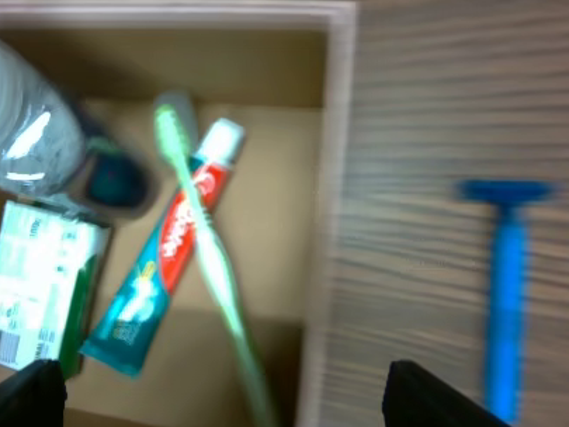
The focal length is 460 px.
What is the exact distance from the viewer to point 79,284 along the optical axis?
225mm

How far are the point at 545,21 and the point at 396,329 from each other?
17.5 centimetres

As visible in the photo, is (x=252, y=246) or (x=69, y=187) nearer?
(x=69, y=187)

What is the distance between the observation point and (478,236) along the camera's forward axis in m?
0.245

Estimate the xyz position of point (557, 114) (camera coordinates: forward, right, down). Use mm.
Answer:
(250, 135, -49)

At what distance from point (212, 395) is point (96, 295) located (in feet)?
0.280

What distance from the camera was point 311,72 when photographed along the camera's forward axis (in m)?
0.203

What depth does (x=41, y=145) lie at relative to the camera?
0.501 feet

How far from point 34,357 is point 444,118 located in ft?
0.811

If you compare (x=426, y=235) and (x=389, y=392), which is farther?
(x=426, y=235)

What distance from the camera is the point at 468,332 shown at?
0.786 feet

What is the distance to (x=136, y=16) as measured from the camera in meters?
0.165

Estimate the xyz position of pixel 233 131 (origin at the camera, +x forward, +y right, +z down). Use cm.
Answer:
(23.8, -2.7, -4.3)

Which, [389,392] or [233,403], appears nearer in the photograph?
[389,392]

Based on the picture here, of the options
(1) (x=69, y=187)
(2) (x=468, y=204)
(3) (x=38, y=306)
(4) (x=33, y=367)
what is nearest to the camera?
(4) (x=33, y=367)

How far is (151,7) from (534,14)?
0.662 ft

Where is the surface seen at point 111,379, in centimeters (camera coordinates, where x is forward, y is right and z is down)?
(24.3, -9.7, 9.4)

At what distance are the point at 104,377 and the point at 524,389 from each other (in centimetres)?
21.5

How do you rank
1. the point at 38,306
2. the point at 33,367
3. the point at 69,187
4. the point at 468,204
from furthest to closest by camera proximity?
the point at 468,204
the point at 38,306
the point at 69,187
the point at 33,367

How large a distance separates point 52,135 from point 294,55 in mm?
99

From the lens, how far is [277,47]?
0.588 ft

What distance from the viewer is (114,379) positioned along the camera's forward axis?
24.2 cm

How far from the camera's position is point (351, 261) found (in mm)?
246
